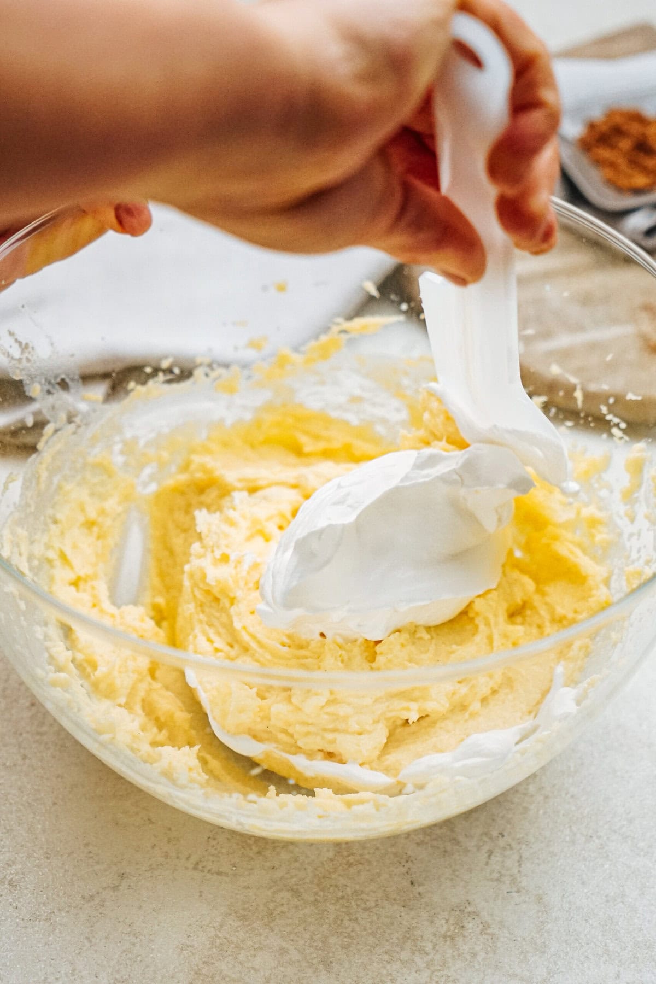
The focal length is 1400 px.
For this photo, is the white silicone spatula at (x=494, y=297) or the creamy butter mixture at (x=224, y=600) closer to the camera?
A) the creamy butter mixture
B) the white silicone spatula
B
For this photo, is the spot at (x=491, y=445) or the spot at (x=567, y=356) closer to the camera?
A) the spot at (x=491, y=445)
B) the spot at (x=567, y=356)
A
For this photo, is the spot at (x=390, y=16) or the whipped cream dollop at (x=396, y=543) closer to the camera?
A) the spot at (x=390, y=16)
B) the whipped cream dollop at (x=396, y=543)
A
